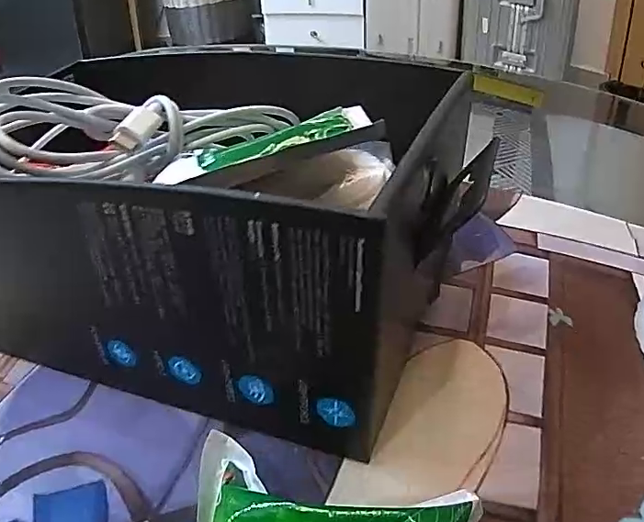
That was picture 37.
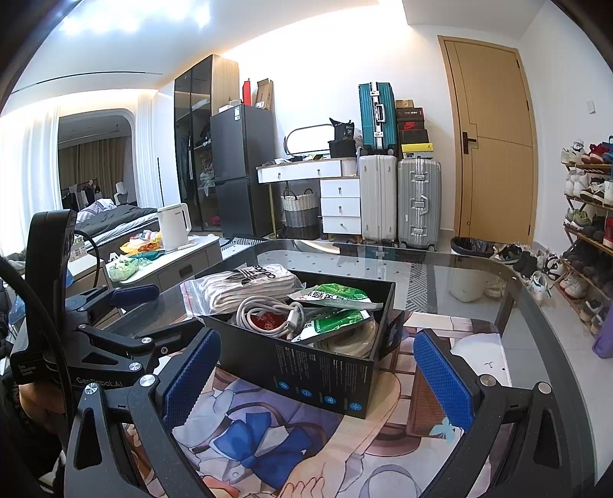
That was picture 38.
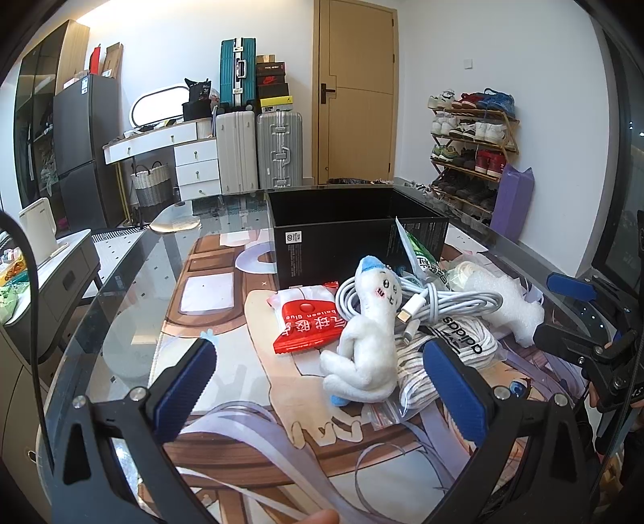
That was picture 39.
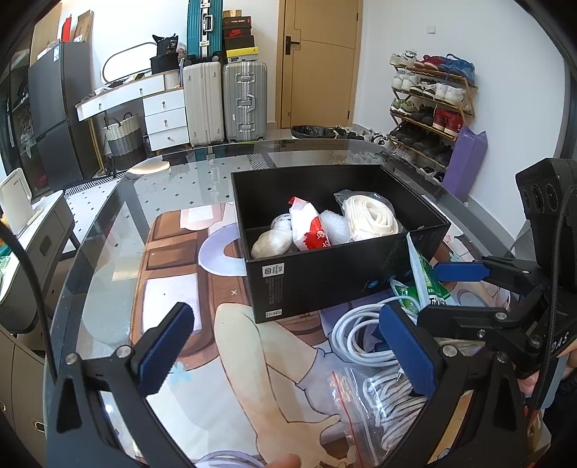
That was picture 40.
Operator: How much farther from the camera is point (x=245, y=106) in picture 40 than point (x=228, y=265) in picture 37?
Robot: 137.2 cm
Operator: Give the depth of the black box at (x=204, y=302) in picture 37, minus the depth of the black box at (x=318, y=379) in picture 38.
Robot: -3.6 cm
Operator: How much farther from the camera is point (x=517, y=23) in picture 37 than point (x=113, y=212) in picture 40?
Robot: 128.8 cm
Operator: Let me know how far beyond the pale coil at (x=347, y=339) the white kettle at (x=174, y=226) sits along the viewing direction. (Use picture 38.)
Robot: 81.6 cm
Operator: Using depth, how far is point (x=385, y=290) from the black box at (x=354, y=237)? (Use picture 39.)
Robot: 7.5 cm
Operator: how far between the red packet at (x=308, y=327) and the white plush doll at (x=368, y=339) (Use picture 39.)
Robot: 5.3 cm
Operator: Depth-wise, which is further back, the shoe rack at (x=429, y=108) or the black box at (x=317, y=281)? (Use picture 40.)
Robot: the shoe rack
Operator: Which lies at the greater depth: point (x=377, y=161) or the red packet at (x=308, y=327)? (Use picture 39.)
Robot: point (x=377, y=161)
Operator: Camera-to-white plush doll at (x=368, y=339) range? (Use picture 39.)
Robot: 13.0 cm
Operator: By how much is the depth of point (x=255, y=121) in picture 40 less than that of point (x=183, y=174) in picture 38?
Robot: 94.4 cm
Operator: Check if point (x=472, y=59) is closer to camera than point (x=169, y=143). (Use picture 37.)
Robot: no
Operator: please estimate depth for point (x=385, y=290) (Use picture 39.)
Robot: 14.9 cm
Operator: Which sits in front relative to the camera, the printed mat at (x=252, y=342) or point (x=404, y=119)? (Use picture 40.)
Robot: the printed mat at (x=252, y=342)
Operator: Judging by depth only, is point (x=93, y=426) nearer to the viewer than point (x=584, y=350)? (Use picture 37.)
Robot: yes
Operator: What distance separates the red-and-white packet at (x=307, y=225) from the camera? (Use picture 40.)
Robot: 18.2 cm
